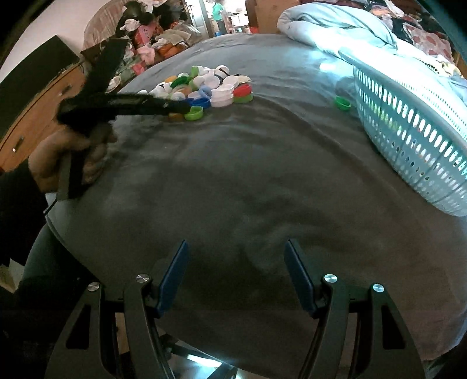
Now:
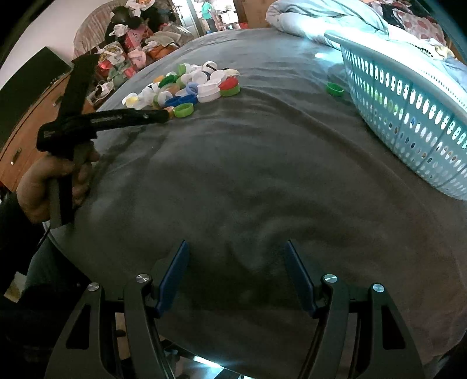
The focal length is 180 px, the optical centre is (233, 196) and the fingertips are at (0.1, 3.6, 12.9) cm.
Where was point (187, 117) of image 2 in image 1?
[198, 121]
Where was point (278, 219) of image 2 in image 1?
[284, 225]
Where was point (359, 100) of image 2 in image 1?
[366, 117]
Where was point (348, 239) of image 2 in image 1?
[348, 247]
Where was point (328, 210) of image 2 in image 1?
[331, 219]
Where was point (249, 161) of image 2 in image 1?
[262, 170]
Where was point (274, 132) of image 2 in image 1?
[285, 143]
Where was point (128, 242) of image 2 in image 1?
[135, 239]
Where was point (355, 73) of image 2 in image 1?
[364, 92]
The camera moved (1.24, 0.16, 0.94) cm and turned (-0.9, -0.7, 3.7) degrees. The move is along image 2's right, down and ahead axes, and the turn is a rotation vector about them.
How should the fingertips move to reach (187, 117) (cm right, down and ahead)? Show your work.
Same point in image 1: (198, 121)
Lens distortion: too large to triangulate
Depth ~ 22.8 cm
Right of the camera ~ -6.5 cm
Down from the camera ~ -11.0 cm
Offset = (right, down, depth) - fingertips = (-6.5, -11.0, 22.8) - (0.1, 3.6, 12.9) = (-6.6, -14.6, 9.9) cm
Is that point where the fingertips would close? no
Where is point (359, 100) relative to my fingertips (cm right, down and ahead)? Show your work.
Same point in image 1: (366, 117)
Lens distortion: too large to triangulate
Depth ~ 14.8 cm
Right of the camera ~ 14.6 cm
Down from the camera ~ -11.2 cm
Offset = (right, down, depth) - fingertips = (14.6, -11.2, 14.8) - (0.1, 3.6, 12.9) = (14.5, -14.8, 1.9) cm
Is that point where the fingertips would close? no
